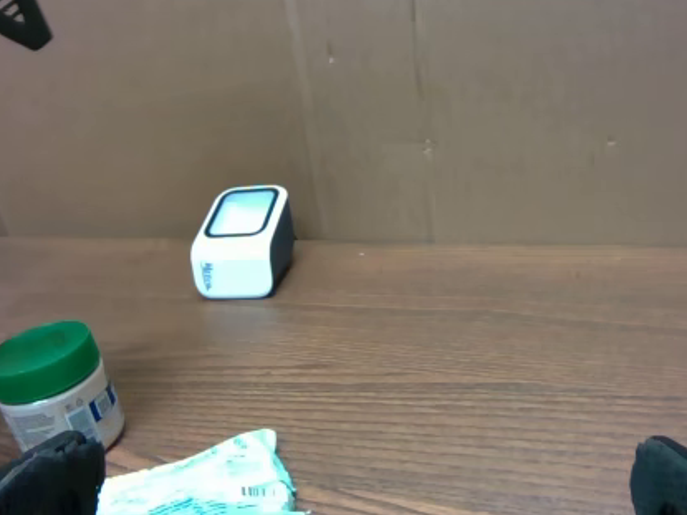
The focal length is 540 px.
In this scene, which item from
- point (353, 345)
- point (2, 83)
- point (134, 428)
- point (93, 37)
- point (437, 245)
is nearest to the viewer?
point (134, 428)

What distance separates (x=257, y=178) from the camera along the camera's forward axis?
2.356ft

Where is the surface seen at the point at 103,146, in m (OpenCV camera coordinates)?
(-0.348, -0.162, 0.806)

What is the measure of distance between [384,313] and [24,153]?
69.8cm

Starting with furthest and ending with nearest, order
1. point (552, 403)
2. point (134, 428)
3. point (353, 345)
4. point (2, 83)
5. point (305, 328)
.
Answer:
point (2, 83) → point (305, 328) → point (353, 345) → point (134, 428) → point (552, 403)

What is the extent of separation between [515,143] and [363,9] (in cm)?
21.6

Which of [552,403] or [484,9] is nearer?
[552,403]

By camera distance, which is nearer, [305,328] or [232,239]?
[305,328]

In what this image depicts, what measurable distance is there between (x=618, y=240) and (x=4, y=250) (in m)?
0.880

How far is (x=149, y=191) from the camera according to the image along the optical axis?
804 millimetres

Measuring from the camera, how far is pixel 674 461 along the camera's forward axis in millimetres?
81

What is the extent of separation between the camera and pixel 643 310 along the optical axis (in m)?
0.447

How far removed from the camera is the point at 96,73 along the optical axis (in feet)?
2.476

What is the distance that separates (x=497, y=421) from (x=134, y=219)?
0.665 m

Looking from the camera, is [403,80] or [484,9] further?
[403,80]

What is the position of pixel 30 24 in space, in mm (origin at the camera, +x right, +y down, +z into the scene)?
(-168, -125, 299)

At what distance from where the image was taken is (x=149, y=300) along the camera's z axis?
619mm

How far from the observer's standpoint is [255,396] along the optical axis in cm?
42.5

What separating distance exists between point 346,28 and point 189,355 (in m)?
0.379

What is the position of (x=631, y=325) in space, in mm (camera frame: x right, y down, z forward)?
(241, 57, 432)

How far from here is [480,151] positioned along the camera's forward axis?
58.7 cm

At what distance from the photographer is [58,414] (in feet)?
1.181

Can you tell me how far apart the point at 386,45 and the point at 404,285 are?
0.851 ft
